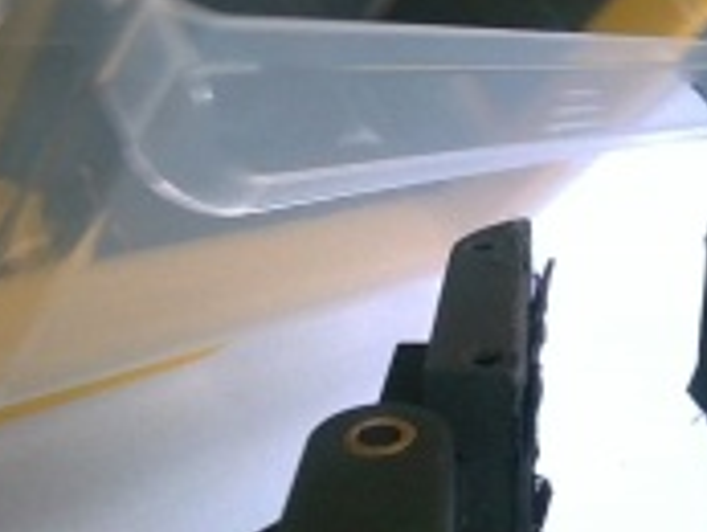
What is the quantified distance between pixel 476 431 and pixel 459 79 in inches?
1.43

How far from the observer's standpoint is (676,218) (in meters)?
0.322

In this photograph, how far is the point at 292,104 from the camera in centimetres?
7.5

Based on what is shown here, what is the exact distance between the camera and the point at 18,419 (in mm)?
167

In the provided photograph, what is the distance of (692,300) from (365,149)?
0.248 metres

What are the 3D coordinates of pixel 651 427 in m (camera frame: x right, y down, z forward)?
(0.087, 0.047, 0.248)

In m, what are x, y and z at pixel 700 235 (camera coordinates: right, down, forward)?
(0.134, -0.012, 0.325)

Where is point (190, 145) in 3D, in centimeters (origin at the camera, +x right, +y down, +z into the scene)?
(-1.2, -0.9, 7.0)

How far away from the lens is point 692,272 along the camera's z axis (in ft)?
1.011

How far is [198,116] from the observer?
69 millimetres

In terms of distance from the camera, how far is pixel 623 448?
0.776 ft

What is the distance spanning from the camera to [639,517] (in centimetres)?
22.5

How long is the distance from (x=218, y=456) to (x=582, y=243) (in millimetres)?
149

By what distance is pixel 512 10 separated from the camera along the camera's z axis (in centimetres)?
18.3

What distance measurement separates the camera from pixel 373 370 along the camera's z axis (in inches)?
8.28

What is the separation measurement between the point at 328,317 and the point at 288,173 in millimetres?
136

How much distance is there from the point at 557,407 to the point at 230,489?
9.6 centimetres
